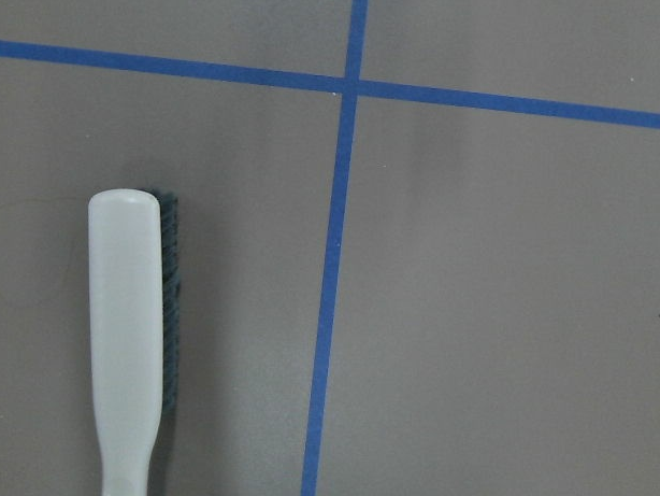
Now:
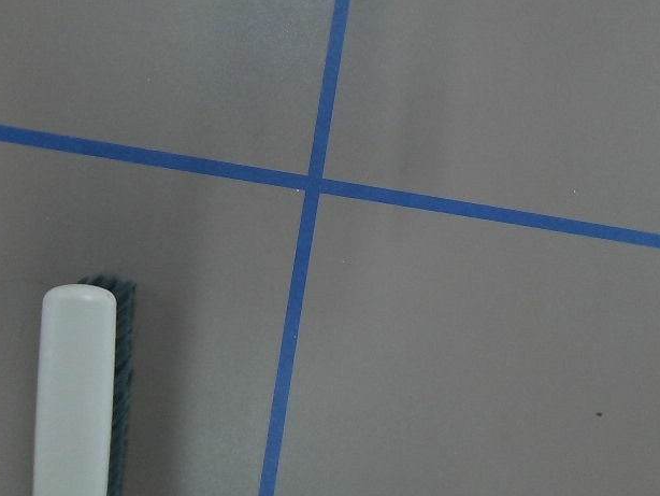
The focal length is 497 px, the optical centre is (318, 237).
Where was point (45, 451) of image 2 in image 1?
[102, 351]
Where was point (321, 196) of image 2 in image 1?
[359, 98]
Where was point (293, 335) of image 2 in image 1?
[337, 243]
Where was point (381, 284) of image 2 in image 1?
[424, 188]
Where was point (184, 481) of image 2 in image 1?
[236, 389]
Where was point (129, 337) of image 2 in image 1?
[174, 249]
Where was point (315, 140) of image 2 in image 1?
[350, 39]
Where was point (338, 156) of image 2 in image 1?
[374, 55]
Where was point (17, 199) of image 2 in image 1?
[57, 117]
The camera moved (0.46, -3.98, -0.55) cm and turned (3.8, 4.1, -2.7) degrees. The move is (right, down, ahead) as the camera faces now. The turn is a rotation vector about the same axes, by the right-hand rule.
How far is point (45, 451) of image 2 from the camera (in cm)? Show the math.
Match in image 1: (102, 351)
Lens distortion: small
With the camera's turn undone = (102, 351) rotated by (-3.8, -4.1, 2.7) degrees = (48, 379)
Shift in y = 379 − 451 = -72 px
Pixels from centre = 379 − 237 = 142 px
Depth = (focal length × move down − pixels from centre × move ahead) ÷ shift = (497 × (-3.98) − 142 × (-0.55)) ÷ (-72) = (-1978.06 − (-78.1)) ÷ (-72) = -1899.96 ÷ (-72) = 26.4 cm
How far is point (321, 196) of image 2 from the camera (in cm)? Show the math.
Match in image 1: (359, 98)
Lens distortion: small
With the camera's turn undone = (359, 98) rotated by (-3.8, -4.1, 2.7) degrees = (329, 135)
Shift in y = 135 − 196 = -61 px
Pixels from centre = 135 − 237 = -102 px
Depth = (focal length × move down − pixels from centre × move ahead) ÷ shift = (497 × (-3.98) − (-102) × (-0.55)) ÷ (-61) = (-1978.06 − 56.1) ÷ (-61) = -2034.16 ÷ (-61) = 33.3 cm
